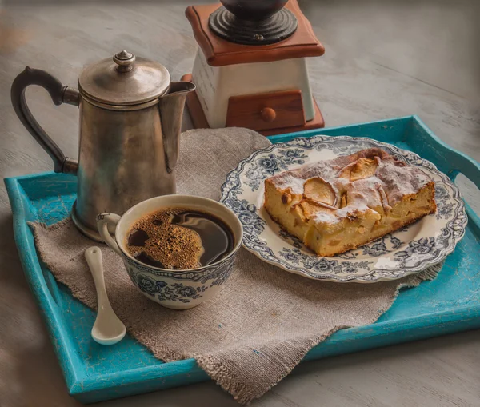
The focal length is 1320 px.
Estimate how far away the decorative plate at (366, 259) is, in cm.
105.1
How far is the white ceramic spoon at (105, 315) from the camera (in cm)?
96.3
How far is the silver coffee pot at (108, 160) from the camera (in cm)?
100.0
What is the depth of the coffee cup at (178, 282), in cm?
96.2
